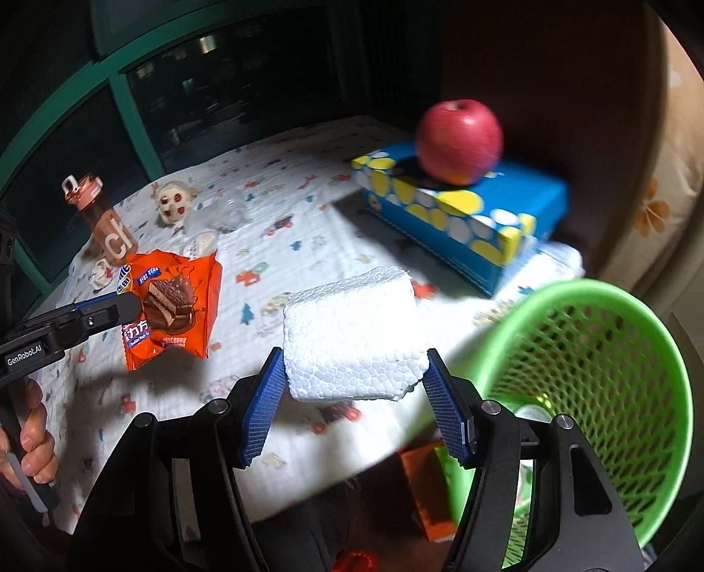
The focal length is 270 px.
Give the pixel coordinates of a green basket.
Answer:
[616,352]

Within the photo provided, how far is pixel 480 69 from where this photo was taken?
0.785 feet

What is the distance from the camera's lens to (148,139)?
1.554ft

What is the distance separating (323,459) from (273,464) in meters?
0.04

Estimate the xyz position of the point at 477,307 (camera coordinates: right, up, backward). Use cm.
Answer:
(11.9, -2.3, -24.2)

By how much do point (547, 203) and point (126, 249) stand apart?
0.69 meters

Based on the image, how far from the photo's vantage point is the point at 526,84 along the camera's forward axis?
0.656 ft

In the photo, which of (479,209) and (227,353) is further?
(227,353)

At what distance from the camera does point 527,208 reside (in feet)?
0.65

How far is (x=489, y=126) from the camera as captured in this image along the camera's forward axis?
0.625ft

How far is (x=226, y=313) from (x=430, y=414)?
0.25 meters

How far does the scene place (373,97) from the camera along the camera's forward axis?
67.3 centimetres

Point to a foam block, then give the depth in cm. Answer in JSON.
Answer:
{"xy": [352, 339], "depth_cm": 10.8}

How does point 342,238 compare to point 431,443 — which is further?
point 342,238

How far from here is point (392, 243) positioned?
1.068 ft

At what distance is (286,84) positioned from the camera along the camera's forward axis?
58.4 centimetres

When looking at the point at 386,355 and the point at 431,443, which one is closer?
the point at 386,355

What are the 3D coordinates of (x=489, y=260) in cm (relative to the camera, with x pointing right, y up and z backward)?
(11.4, 2.0, -20.8)

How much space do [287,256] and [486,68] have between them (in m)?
0.36
